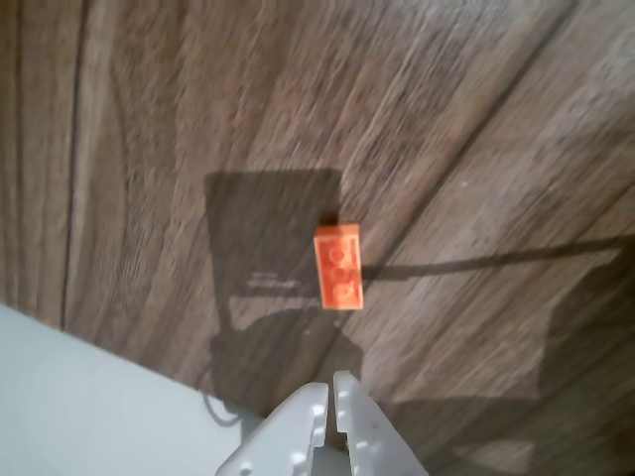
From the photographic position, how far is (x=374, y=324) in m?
0.161

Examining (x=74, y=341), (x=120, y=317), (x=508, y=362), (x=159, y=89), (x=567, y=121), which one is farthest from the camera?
(x=74, y=341)

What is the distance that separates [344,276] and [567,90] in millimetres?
93

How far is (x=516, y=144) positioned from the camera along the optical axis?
0.380ft

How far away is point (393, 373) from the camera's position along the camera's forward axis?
173 millimetres

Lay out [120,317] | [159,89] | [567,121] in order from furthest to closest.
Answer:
[120,317] → [159,89] → [567,121]

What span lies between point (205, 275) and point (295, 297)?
0.046m

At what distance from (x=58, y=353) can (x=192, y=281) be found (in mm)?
126

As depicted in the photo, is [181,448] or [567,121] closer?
[567,121]

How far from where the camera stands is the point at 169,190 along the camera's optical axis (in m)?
0.155

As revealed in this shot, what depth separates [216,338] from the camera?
18.9 cm

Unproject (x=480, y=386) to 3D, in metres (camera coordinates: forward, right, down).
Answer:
(0.167, 0.092, 0.061)

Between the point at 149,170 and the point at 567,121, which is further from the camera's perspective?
the point at 149,170

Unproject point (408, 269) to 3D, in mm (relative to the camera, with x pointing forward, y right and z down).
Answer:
(145, 50, 4)

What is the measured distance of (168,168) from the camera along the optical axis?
0.491 feet

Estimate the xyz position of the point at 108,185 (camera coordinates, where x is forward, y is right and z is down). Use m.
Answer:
(0.161, -0.085, -0.035)

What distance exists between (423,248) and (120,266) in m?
0.150

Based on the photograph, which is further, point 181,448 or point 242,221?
point 181,448

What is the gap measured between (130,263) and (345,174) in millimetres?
120

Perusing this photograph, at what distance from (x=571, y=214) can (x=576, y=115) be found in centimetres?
3.4

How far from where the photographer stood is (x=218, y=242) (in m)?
0.161

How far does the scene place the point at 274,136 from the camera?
13.3 cm

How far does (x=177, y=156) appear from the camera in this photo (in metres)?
0.146
